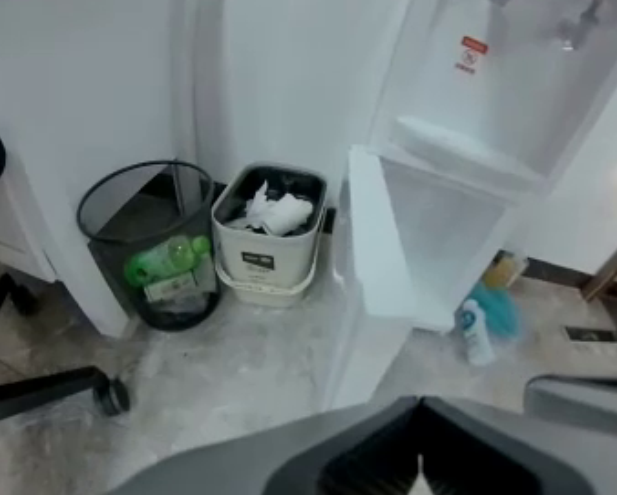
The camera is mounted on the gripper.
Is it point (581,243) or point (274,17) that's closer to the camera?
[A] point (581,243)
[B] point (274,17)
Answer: [B] point (274,17)
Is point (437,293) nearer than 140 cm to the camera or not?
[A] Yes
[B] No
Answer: [A] Yes
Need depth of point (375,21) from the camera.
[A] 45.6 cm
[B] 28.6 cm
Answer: [A] 45.6 cm
